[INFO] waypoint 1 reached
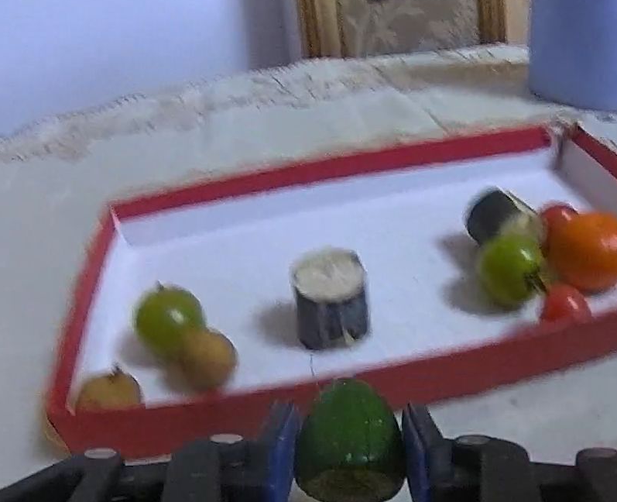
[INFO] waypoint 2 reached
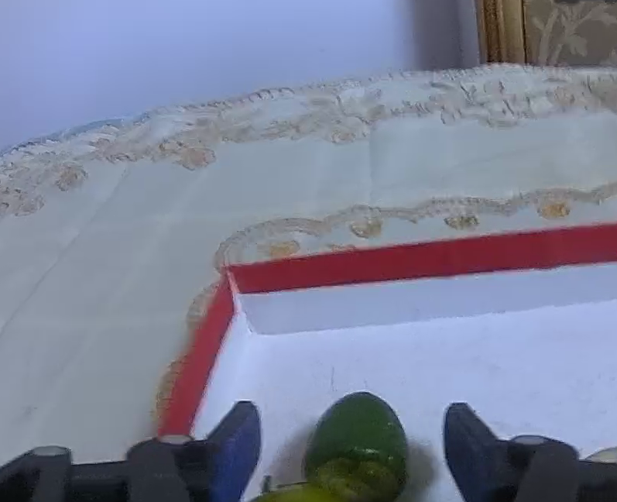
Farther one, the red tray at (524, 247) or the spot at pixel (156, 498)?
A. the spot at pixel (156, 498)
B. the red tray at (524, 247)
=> B.
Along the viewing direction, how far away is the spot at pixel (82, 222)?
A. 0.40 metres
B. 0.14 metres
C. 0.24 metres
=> A.
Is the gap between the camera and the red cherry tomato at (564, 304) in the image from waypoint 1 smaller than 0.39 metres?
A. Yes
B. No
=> A.
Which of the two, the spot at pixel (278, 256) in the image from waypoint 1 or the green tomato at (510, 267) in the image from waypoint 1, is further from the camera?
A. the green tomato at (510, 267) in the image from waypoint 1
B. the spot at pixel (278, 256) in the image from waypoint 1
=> B.
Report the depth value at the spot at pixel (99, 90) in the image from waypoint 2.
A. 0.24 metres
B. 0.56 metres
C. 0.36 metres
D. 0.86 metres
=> D.
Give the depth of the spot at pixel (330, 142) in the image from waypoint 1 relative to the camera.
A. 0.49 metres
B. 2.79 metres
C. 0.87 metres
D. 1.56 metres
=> A.
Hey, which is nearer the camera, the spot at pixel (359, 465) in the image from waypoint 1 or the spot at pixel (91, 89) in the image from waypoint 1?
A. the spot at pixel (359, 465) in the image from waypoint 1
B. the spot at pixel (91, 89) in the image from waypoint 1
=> A.
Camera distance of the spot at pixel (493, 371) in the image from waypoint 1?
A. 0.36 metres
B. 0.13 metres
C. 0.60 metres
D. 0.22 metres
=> D.
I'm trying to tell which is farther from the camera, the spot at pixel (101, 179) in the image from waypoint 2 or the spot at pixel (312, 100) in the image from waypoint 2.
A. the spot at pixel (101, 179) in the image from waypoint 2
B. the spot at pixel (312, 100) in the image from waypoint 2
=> B.
